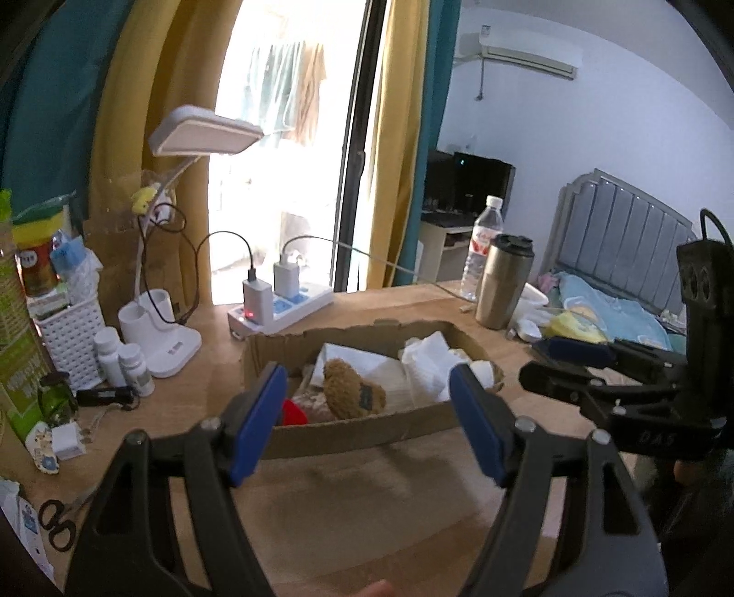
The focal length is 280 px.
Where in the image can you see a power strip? <280, 312>
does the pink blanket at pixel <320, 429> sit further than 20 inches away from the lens not visible
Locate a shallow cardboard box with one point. <349, 434>
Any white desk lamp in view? yes
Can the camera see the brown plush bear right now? yes
